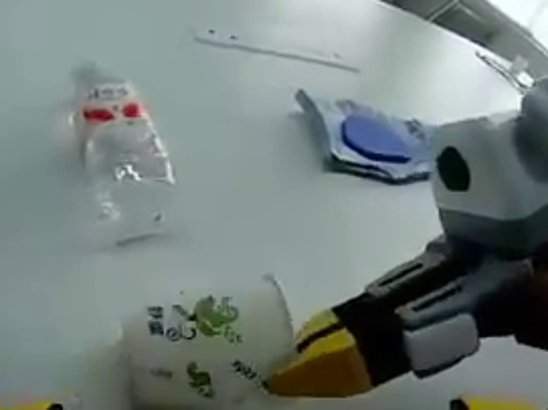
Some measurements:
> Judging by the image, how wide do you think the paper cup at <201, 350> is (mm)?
~80 mm
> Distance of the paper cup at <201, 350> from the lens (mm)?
~191 mm
